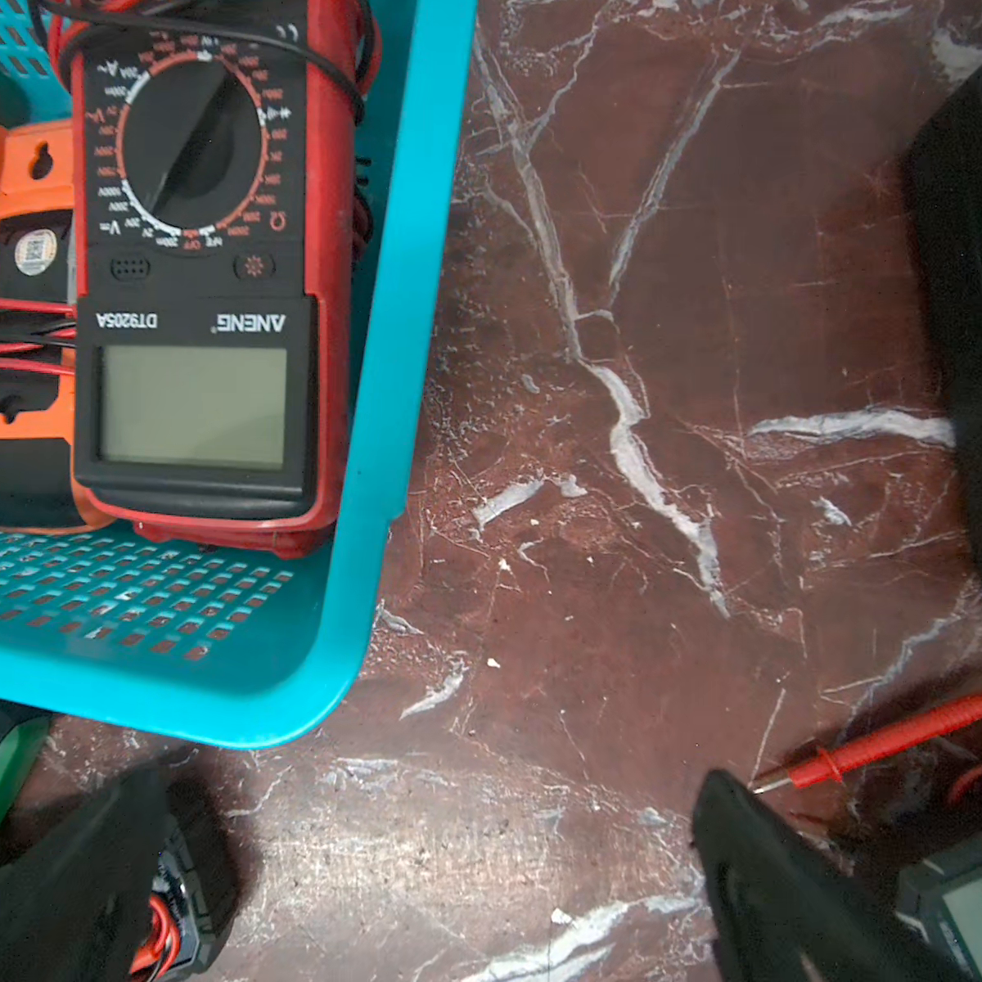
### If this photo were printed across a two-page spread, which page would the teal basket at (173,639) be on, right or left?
Left.

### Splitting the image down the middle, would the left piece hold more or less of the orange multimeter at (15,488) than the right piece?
More.

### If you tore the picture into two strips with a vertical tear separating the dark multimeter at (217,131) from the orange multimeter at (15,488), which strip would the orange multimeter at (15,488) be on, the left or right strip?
Left.

